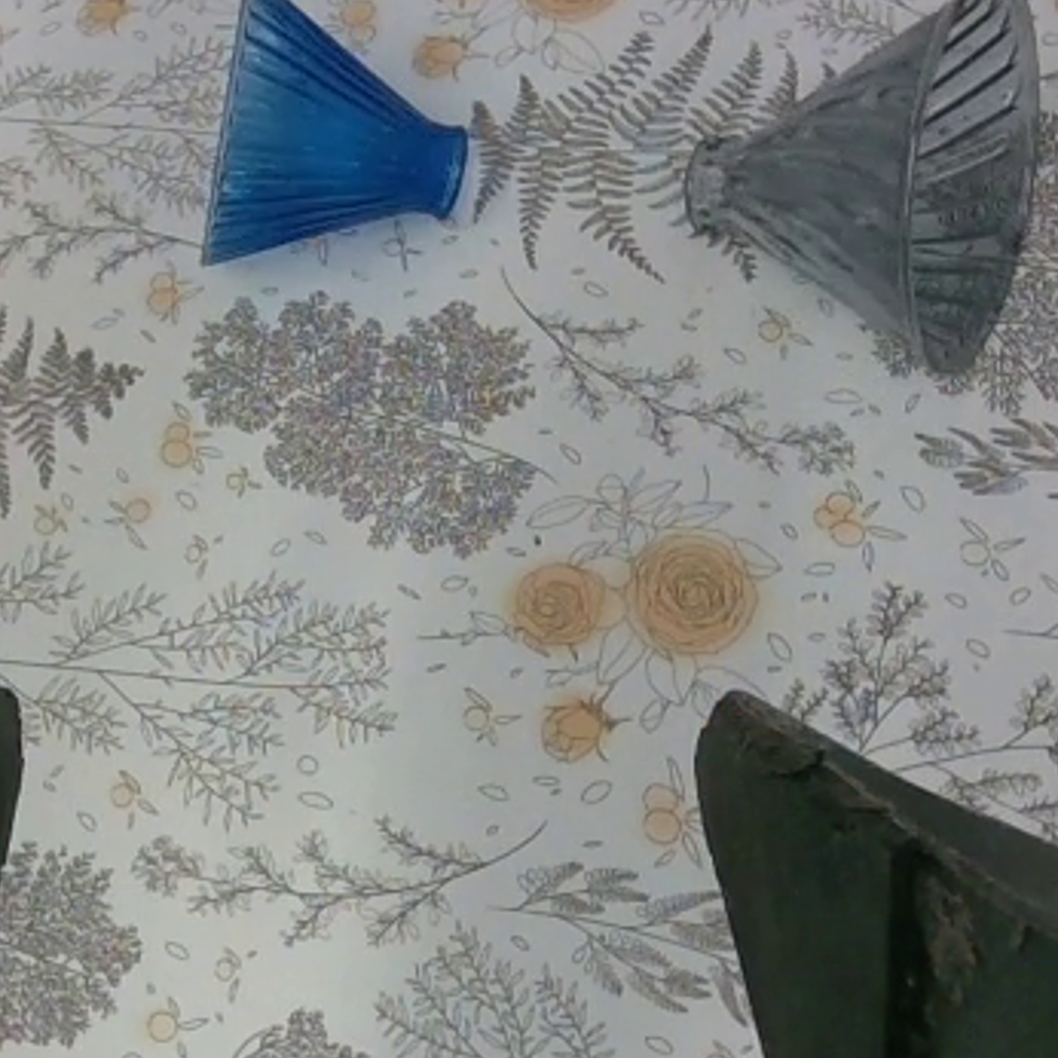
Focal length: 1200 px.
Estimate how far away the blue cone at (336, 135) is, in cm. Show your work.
True size ≈ 8.3 cm
Endpoints: (225, 118), (467, 155)
Size in the image = √((467 − 225)² + (155 − 118)²) = 245 px
Depth = focal length × true size ÷ size in the image = 1200 × 8.3 ÷ 245 = 40.7 cm
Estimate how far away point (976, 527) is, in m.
0.36
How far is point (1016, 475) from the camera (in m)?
0.36
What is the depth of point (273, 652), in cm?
39.2
